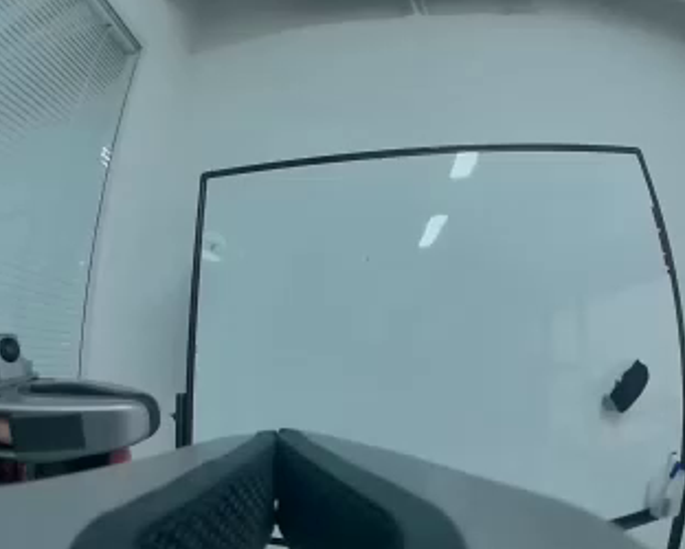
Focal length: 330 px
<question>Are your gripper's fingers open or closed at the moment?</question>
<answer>They are closed, with their tips touching.</answer>
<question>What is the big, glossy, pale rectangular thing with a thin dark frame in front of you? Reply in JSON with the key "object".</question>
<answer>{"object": "whiteboard"}</answer>
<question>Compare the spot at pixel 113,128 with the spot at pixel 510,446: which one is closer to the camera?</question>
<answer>The spot at pixel 510,446</answer>
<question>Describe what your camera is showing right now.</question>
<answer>Beyond a gripper with dark textured fingertips, a dark-framed whiteboard with a black object on its right side stands near a pale wall, with a window with blinds on the left.</answer>
